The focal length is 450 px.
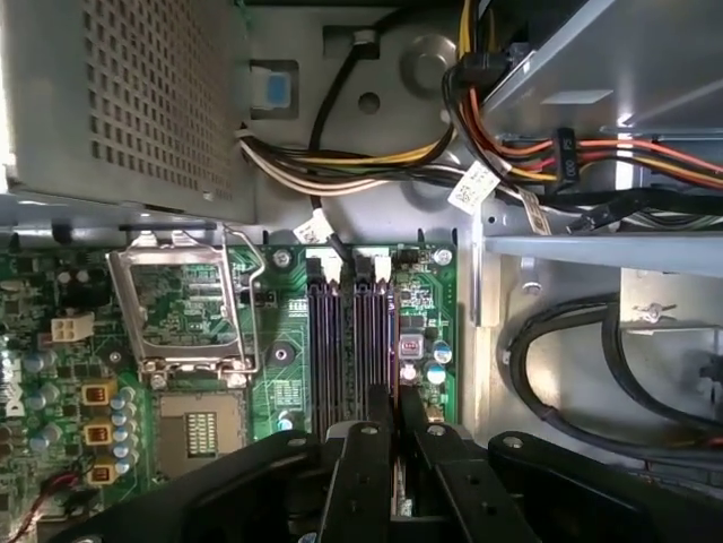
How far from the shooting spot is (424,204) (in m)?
0.21

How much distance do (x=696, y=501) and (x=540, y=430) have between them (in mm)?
152

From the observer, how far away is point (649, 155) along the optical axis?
187 millimetres

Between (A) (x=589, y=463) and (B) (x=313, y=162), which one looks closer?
(A) (x=589, y=463)

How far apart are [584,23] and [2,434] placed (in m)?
0.27

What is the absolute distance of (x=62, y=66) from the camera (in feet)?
0.21

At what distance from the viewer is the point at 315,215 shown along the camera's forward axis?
198mm

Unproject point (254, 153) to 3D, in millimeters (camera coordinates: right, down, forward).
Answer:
(-44, -50, 181)

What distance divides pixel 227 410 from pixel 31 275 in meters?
0.10

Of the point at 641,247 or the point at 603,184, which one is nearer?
the point at 641,247

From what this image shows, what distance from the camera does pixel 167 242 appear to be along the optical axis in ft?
0.56

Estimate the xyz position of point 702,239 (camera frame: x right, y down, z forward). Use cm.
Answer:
(6.1, -0.7, 7.9)

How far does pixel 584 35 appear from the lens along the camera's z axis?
98mm

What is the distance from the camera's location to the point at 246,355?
19.9cm

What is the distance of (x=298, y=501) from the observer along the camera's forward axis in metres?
0.11

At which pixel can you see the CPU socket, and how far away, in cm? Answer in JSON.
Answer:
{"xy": [181, 301], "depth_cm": 19.9}

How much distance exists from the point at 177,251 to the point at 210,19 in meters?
0.08

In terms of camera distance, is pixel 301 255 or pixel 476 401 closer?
pixel 301 255
